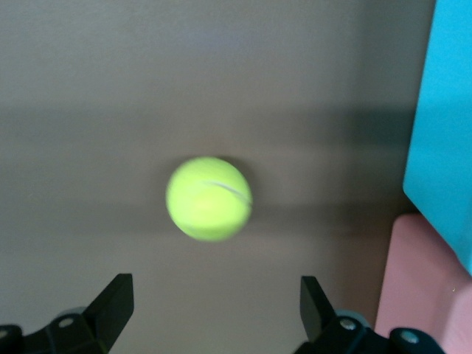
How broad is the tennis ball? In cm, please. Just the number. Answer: 7.4
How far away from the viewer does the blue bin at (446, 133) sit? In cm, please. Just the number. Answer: 19.1
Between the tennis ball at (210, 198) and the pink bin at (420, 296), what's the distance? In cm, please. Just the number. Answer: 18.3
